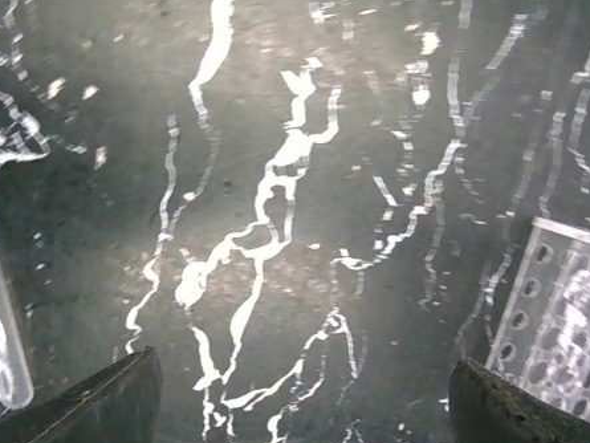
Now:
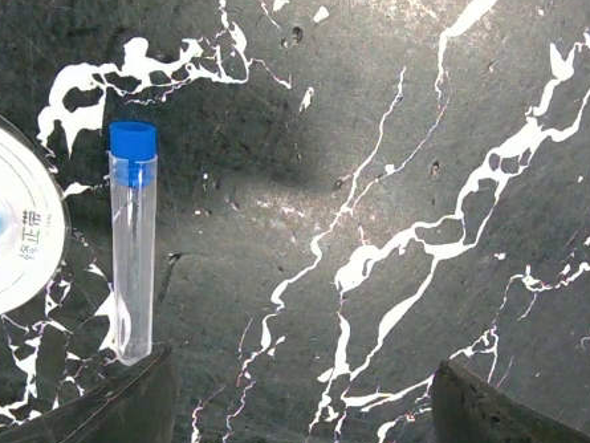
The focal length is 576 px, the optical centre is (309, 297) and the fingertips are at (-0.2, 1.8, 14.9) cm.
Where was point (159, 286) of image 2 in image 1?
[26, 336]
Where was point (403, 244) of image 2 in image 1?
[226, 255]
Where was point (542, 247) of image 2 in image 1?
[349, 230]
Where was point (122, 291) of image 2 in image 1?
out of view
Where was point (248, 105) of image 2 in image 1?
[55, 172]
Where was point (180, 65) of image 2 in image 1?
out of view
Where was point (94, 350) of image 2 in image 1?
out of view
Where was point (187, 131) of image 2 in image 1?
[11, 204]
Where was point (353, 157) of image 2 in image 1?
[155, 193]
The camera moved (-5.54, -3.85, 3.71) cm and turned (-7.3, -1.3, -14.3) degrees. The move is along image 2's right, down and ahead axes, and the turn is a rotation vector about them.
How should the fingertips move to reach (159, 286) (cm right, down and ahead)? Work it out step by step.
Match in image 1: (26, 336)
Lens distortion: small
Corrected for the turn = (26, 336) rotated by (7.3, 1.3, 14.3) degrees = (48, 194)
Disparity in x = 48 - 159 = -111 px
Pixels from centre = 48 - 309 = -261 px
Depth = (focal length * move right - pixels from centre * move ahead) / disparity = (576 * (-5.54) - (-261) * 3.71) / (-111) = (-3191.04 - (-968.31)) / (-111) = -2222.73 / (-111) = 20.0 cm
Right of the camera = (x - centre x) * depth / focal length = (159 - 309) * 20.0 / 576 = -5.2 cm
Down from the camera = (y - centre y) * depth / focal length = (286 - 297) * 20.0 / 576 = -0.4 cm
Offset = (right, down, depth) - fingertips = (-5.2, -0.4, 20.0) - (-0.2, 1.8, 14.9) = (-5.0, -2.2, 5.1) cm
Between the fingers? no
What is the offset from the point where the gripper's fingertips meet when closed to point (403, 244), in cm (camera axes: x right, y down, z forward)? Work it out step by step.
Match in image 1: (226, 255)
Lens distortion: small
Corrected for the turn = (226, 255) rotated by (7.3, 1.3, 14.3) degrees = (260, 163)
Disparity in x = 260 - 403 = -143 px
Pixels from centre = 260 - 309 = -49 px
Depth = (focal length * move right - pixels from centre * move ahead) / disparity = (576 * (-5.54) - (-49) * 3.71) / (-143) = (-3191.04 - (-181.79)) / (-143) = -3009.25 / (-143) = 21.0 cm
Right of the camera = (x - centre x) * depth / focal length = (403 - 309) * 21.0 / 576 = 3.4 cm
Down from the camera = (y - centre y) * depth / focal length = (244 - 297) * 21.0 / 576 = -1.9 cm
Offset = (right, down, depth) - fingertips = (3.4, -1.9, 21.0) - (-0.2, 1.8, 14.9) = (3.6, -3.7, 6.1) cm
Between the fingers? no
